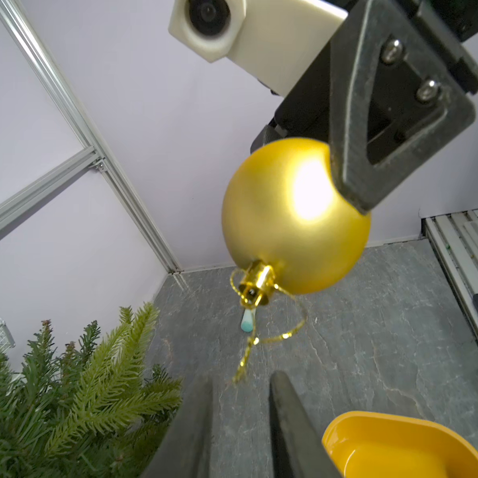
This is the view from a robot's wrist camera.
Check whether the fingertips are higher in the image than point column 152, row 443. yes
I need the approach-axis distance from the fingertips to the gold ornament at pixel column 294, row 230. 15 millimetres
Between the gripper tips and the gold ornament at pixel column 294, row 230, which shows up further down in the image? the gripper tips
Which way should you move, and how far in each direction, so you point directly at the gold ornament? 19 millimetres to the right / 51 millimetres up
